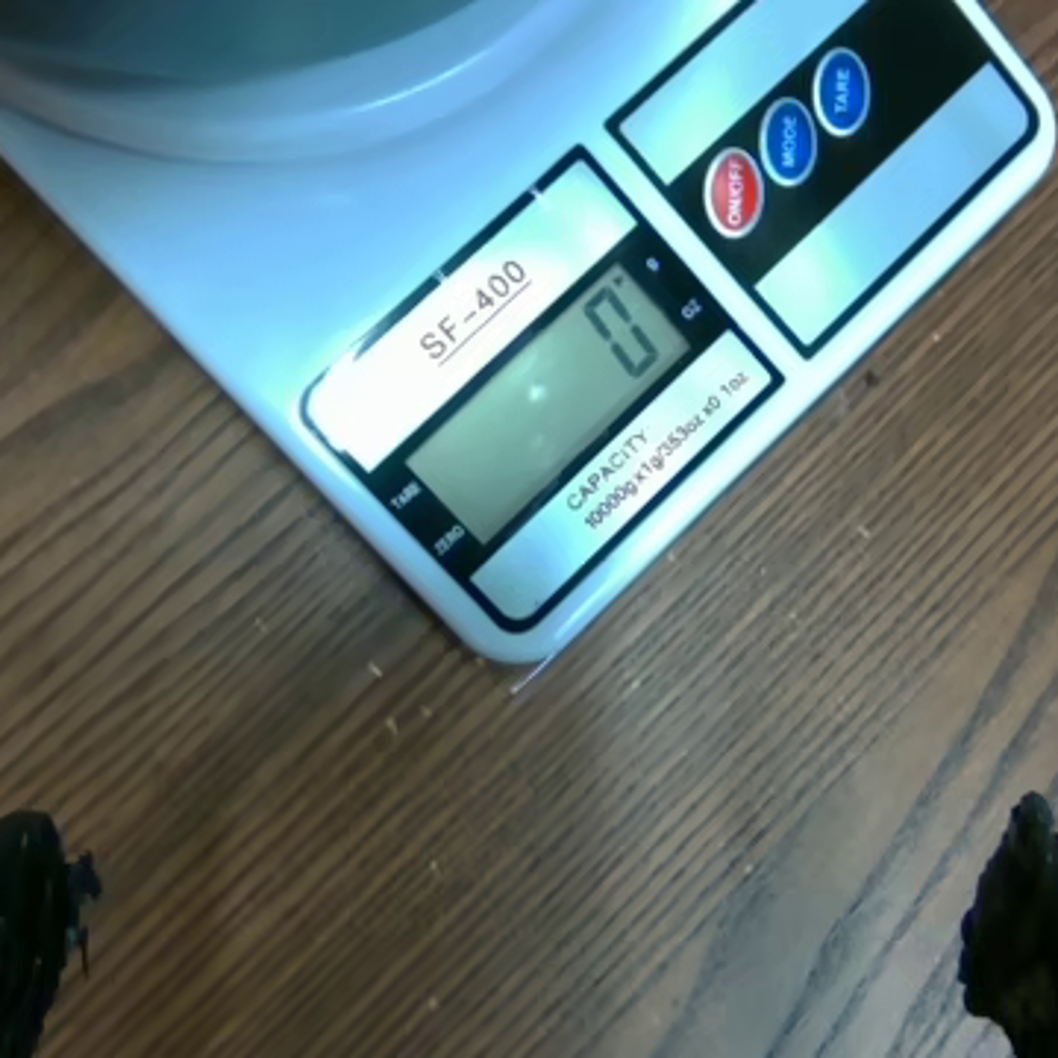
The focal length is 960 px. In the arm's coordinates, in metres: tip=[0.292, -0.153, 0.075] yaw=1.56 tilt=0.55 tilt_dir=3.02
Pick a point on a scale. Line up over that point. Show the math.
Scale: pixel (521, 239)
Where the gripper would land: (507, 752)
Error right in the picture ≈ 0.001 m
Error up in the picture ≈ 0.089 m
Picture right, in the arm's axes = (cos(yaw), sin(yaw)) = (cos(1.56), sin(1.56)) = (0.011, 1.000)
Picture up, in the arm's axes = (-sin(yaw), cos(yaw)) = (-1.000, 0.011)
Move = error right × picture right + error up × picture up = 0.001 × (0.011, 1.000) + 0.089 × (-1.000, 0.011) = (-0.089, 0.002) m
New position = tip + move = (0.292, -0.153) + (-0.089, 0.002) = (0.203, -0.151) m
Distance to move = √((-0.089)² + 0.002²) = 0.089 m
Lined up already (within 0.02 m)? 0.089 ≥ 0.02, so no
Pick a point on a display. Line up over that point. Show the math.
Display: pixel (548, 407)
Where the gripper would land: (507, 752)
Error right in the picture ≈ 0.006 m
Error up in the picture ≈ 0.061 m
Picture right, in the arm's axes = (cos(yaw), sin(yaw)) = (cos(1.56), sin(1.56)) = (0.011, 1.000)
Picture up, in the arm's axes = (-sin(yaw), cos(yaw)) = (-1.000, 0.011)
Move = error right × picture right + error up × picture up = 0.006 × (0.011, 1.000) + 0.061 × (-1.000, 0.011) = (-0.061, 0.007) m
New position = tip + move = (0.292, -0.153) + (-0.061, 0.007) = (0.231, -0.146) m
Distance to move = √((-0.061)² + 0.007²) = 0.061 m
Lined up already (within 0.02 m)? 0.061 ≥ 0.02, so no
